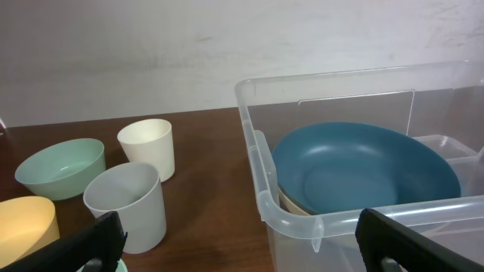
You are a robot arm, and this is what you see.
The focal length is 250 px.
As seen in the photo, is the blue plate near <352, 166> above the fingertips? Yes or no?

Yes.

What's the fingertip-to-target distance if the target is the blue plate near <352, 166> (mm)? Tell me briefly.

300 mm from the fingertips.

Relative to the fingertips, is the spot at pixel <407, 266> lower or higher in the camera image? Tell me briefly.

In the camera image, the spot at pixel <407, 266> appears lower than the fingertips.

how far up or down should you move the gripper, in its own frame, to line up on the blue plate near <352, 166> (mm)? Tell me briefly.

The gripper should go 121 mm down.

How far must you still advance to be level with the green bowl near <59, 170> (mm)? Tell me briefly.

275 mm in the pointing direction.

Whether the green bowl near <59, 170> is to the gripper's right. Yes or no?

No.

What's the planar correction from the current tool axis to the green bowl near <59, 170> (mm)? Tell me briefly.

It's 314 mm left and 162 mm down.

